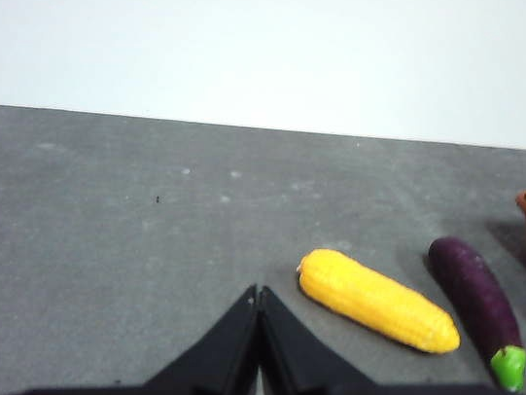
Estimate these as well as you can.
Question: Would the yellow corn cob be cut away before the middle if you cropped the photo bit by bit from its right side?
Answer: Yes

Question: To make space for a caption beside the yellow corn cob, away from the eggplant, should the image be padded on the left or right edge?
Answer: Left

